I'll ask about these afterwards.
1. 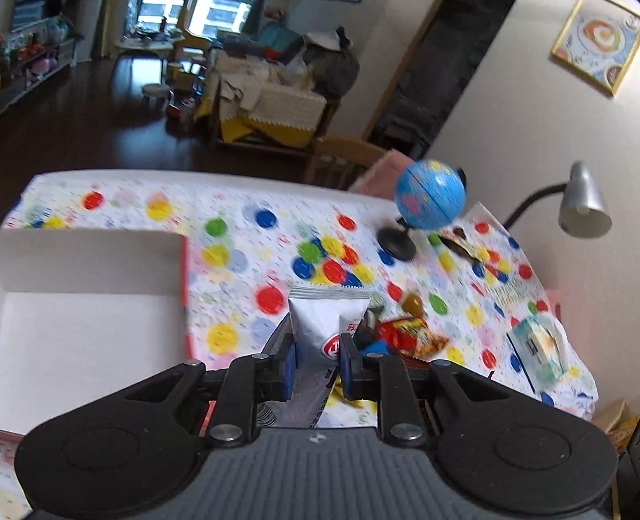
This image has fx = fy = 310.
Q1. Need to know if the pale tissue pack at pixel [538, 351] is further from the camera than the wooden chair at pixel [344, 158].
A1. nope

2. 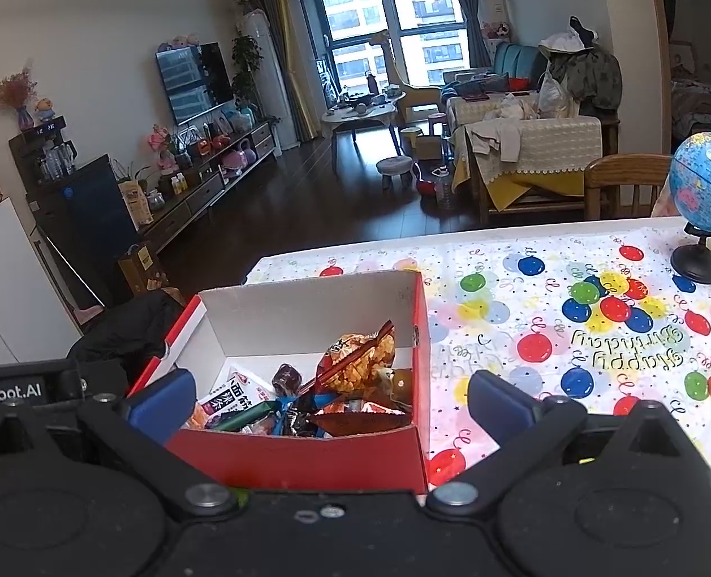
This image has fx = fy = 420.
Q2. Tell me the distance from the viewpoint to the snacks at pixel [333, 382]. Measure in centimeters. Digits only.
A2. 39.8

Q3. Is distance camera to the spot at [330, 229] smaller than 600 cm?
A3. yep

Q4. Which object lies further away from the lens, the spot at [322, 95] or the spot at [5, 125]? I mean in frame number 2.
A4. spot at [322, 95]

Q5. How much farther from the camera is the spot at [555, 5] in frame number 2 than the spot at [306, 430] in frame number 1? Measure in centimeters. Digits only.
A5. 208.4

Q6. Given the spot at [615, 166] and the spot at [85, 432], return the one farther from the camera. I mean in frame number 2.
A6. spot at [615, 166]

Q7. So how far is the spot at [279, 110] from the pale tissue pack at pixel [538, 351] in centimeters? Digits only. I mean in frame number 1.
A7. 188.1

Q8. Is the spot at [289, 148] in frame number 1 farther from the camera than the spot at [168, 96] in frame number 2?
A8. nope

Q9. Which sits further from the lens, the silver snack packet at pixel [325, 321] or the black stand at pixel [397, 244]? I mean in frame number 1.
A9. black stand

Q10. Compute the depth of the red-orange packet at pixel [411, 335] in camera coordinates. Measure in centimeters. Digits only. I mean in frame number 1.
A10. 40.9

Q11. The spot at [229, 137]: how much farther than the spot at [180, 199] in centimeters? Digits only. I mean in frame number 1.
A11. 138.0

